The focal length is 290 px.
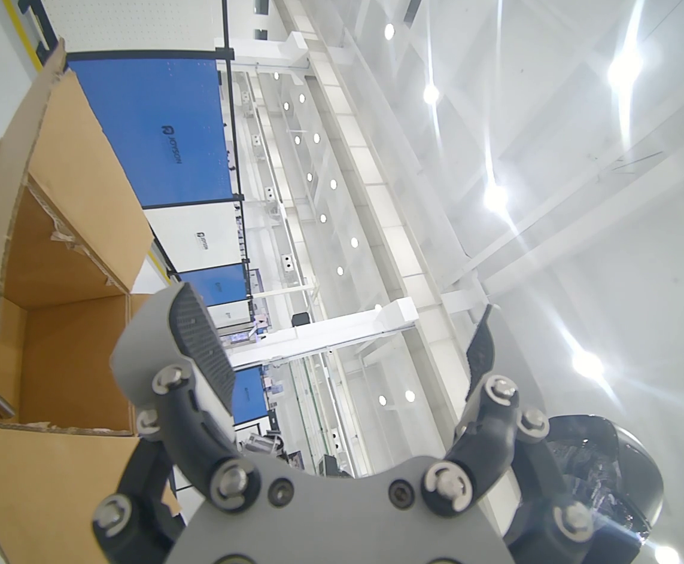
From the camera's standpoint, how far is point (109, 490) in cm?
24.1

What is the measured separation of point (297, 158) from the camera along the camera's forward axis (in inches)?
309.42

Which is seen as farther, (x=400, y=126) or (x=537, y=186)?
(x=400, y=126)

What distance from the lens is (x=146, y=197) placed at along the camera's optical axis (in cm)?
277.7

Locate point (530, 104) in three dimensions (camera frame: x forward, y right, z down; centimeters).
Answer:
(350.4, 235.3, -223.2)

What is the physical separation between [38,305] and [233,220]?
10.684ft

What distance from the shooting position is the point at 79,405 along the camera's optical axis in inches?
15.16

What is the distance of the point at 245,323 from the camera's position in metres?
6.078

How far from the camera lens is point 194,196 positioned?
2.945 m

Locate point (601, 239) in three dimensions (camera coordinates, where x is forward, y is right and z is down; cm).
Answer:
(313.7, 294.3, -48.7)

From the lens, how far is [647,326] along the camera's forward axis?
2834mm

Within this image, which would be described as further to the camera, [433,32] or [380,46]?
[380,46]

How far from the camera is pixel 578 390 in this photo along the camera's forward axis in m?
3.552

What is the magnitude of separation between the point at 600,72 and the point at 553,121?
67.1 cm

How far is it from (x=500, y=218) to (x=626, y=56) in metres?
2.185

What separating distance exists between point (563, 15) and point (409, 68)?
249.2cm

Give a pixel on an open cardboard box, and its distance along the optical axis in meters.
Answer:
(68, 334), 0.423 meters

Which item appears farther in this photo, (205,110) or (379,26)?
(379,26)
